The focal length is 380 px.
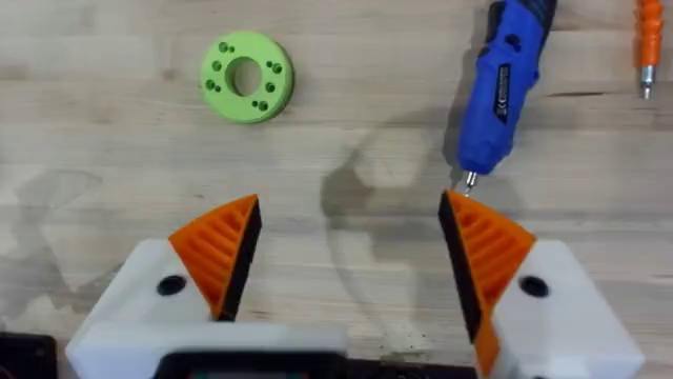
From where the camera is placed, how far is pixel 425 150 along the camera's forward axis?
0.381 m

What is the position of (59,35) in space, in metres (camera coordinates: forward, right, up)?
(0.411, -0.301, 0.159)

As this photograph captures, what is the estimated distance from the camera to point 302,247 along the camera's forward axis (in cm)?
40.5

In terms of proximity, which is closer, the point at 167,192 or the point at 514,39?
the point at 514,39

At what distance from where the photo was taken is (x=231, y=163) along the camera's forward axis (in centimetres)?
40.4

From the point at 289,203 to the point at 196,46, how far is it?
18.8 centimetres

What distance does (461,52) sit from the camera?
369 mm

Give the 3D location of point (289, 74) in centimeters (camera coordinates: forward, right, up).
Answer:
(37.6, -5.0, 10.7)

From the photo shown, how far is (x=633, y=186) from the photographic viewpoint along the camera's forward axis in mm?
364

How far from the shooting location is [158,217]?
0.419m

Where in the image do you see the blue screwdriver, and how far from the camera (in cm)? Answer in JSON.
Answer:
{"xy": [505, 85], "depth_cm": 32.6}

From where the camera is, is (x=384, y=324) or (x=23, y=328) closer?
(x=384, y=324)

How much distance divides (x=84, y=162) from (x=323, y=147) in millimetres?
265

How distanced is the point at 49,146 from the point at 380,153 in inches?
14.27

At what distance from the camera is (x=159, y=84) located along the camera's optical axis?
0.404 m

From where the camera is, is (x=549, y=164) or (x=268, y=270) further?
(x=268, y=270)

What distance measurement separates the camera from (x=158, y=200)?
417mm

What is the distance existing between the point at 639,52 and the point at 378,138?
250 millimetres
